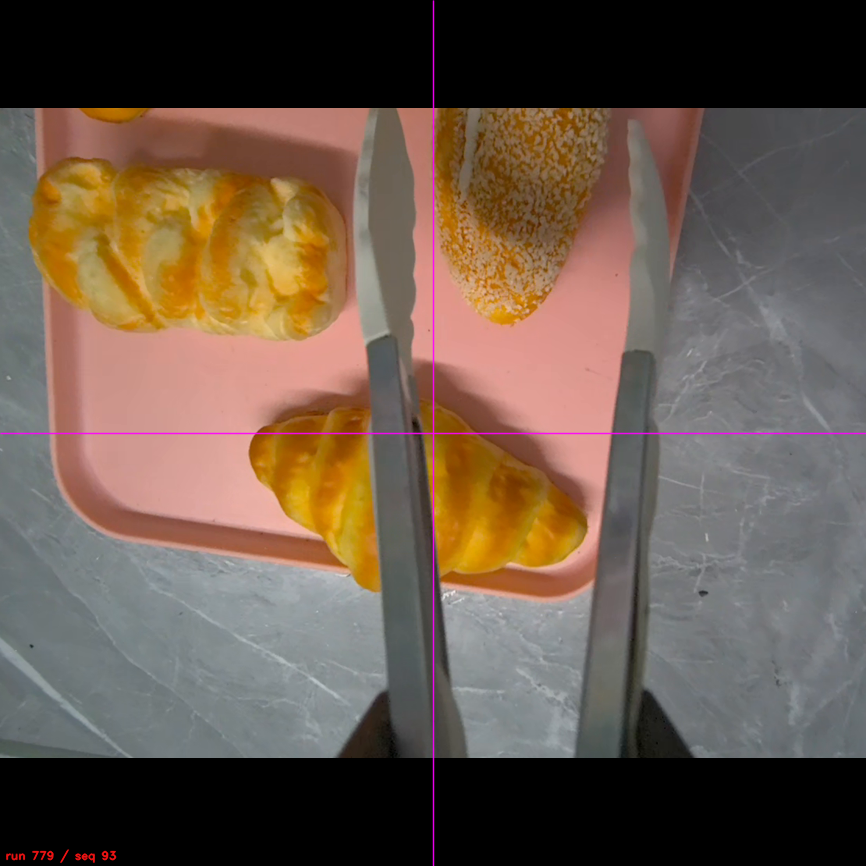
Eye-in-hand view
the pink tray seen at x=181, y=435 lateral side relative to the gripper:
Left.
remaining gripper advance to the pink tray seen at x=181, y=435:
161 millimetres.
